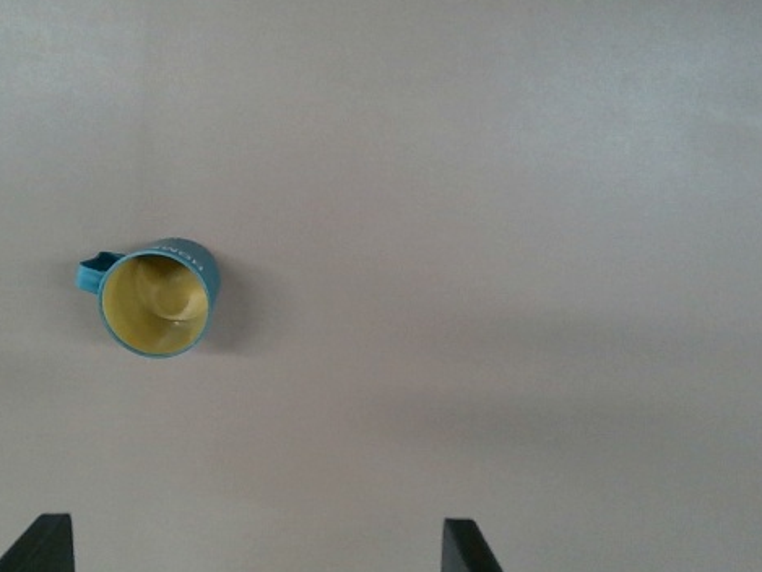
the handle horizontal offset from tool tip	left by 148 millimetres
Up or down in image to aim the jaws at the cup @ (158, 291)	up
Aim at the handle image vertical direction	up
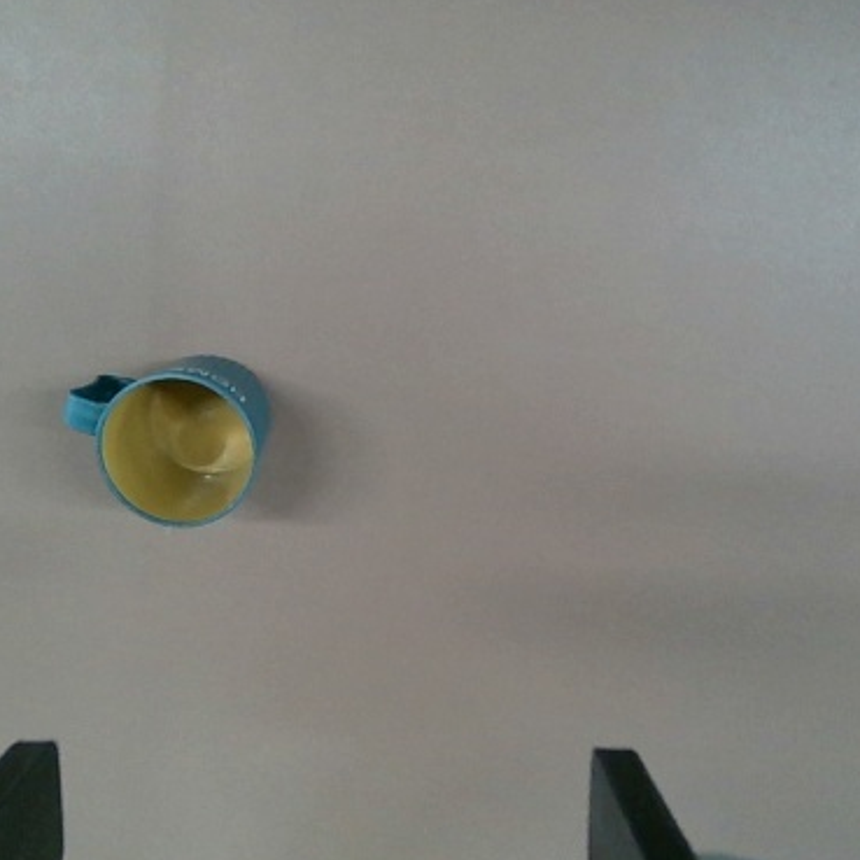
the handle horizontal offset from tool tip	left by 146 millimetres
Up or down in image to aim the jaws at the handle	up
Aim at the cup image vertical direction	up
